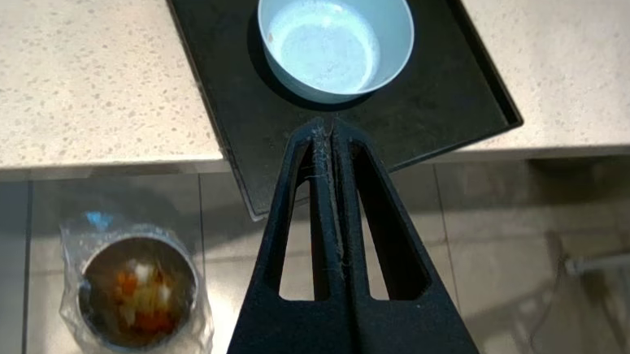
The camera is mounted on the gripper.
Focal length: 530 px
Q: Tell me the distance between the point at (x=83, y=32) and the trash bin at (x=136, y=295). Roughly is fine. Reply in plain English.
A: About 62 centimetres apart.
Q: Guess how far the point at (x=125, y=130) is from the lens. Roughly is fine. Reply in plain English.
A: The point at (x=125, y=130) sits about 38 centimetres away.
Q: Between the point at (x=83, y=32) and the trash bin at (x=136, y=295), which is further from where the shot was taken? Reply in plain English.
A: That's the trash bin at (x=136, y=295).
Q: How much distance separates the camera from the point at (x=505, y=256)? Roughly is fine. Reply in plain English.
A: The camera is 135 centimetres from the point at (x=505, y=256).
